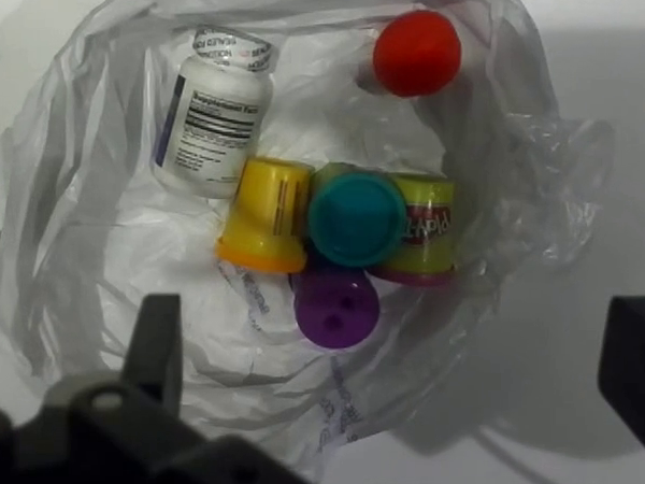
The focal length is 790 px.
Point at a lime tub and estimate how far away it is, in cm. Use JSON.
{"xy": [429, 230], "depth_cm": 42.6}
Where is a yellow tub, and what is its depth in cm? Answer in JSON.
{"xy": [269, 216], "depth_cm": 41.7}
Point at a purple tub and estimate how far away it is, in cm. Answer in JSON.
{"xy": [338, 310], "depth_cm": 42.0}
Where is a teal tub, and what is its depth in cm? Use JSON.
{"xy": [357, 218], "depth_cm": 41.1}
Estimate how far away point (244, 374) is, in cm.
47.8
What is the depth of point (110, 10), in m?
0.333
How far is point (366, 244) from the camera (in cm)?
41.5
